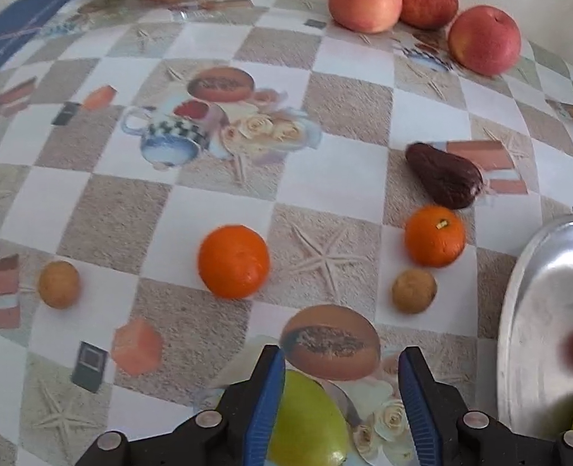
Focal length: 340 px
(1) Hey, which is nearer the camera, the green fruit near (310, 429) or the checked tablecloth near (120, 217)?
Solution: The green fruit is nearer the lens.
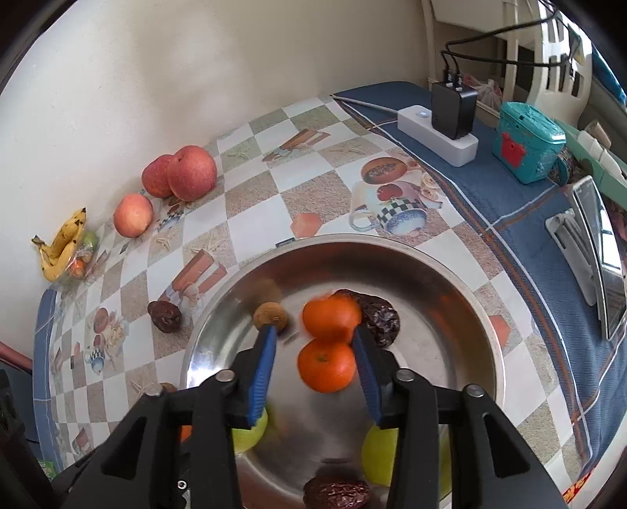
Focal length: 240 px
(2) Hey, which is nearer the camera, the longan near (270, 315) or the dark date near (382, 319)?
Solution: The dark date is nearer the lens.
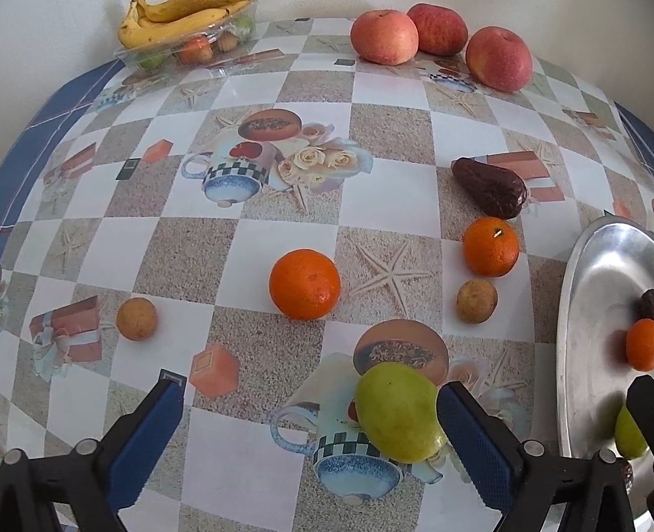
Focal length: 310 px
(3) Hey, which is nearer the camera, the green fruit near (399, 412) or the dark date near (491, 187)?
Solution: The green fruit is nearer the lens.
